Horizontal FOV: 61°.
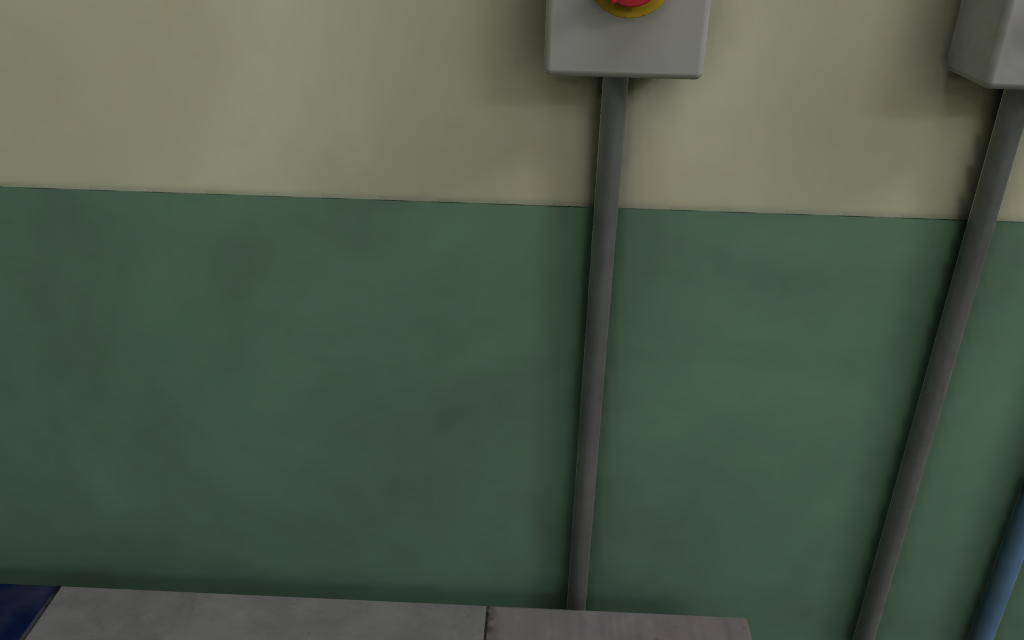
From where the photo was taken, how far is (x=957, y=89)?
0.669m

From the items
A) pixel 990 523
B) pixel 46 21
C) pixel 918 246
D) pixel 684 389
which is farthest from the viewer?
pixel 990 523

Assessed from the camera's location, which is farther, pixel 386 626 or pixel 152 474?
pixel 152 474

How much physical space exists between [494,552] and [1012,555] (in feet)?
1.659

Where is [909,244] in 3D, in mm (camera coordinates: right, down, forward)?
(331, -63, 724)

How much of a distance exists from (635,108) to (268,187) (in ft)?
1.012

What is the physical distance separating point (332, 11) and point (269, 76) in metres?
0.073

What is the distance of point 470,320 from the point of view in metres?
0.772

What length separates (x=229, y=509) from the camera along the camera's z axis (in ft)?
2.888

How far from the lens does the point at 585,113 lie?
0.688 meters

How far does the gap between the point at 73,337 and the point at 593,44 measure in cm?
54.0

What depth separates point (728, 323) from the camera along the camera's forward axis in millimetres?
763

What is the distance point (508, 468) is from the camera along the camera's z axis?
84.3 centimetres

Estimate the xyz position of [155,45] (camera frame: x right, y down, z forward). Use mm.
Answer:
(-278, -214, 678)

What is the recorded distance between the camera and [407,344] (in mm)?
786

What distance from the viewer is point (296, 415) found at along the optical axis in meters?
0.825

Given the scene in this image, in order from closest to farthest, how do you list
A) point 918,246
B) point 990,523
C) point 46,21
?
point 46,21, point 918,246, point 990,523

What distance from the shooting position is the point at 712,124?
2.258ft

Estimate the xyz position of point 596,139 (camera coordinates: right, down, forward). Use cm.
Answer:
(6.8, -14.5, 69.7)

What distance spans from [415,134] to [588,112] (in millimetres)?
140

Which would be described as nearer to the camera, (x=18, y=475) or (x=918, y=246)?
(x=918, y=246)

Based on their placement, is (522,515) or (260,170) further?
(522,515)

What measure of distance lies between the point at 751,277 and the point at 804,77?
0.553 ft
